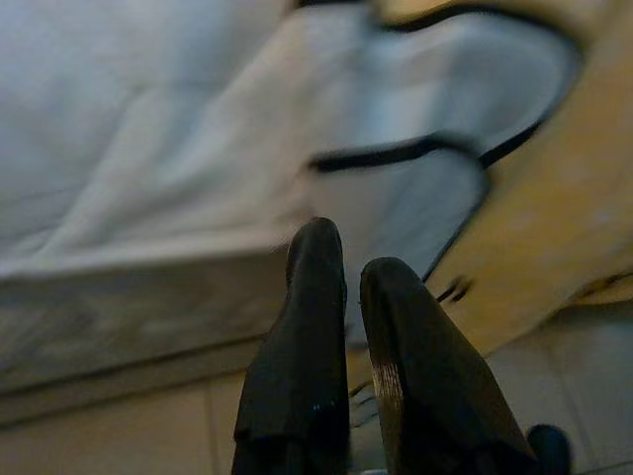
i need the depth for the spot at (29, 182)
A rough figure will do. Around 0.15 m.
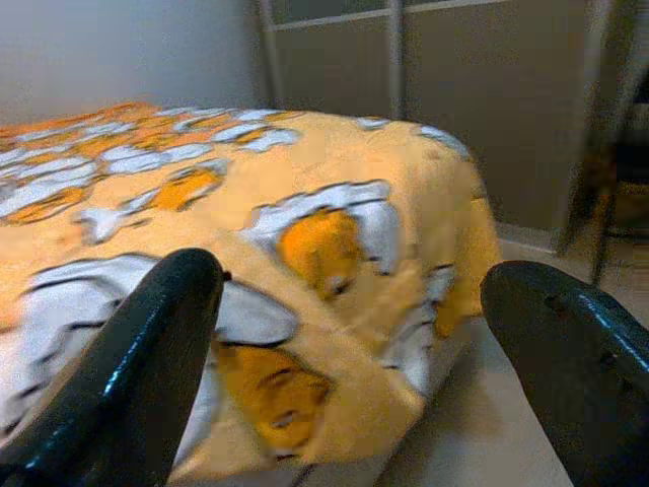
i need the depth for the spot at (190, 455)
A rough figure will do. Around 0.34 m.
